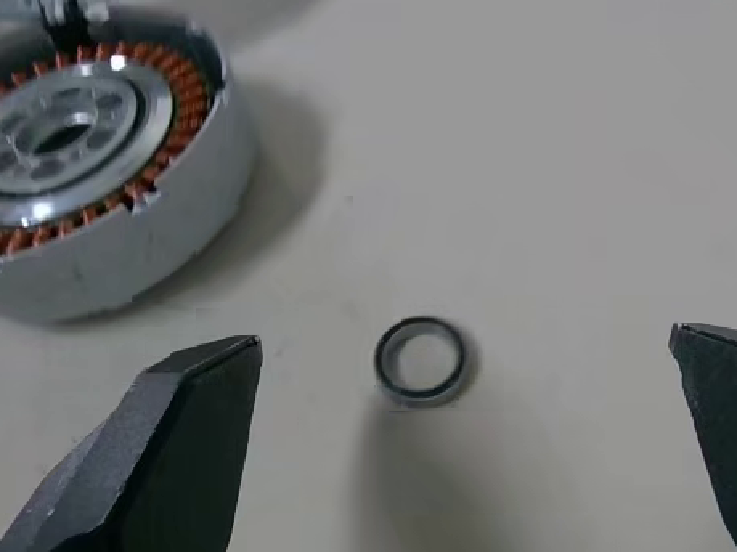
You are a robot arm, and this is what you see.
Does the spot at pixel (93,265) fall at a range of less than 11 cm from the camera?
No.
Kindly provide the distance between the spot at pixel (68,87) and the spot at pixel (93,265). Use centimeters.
About 6.4 cm.
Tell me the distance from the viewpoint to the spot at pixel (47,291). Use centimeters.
About 14.6 cm.
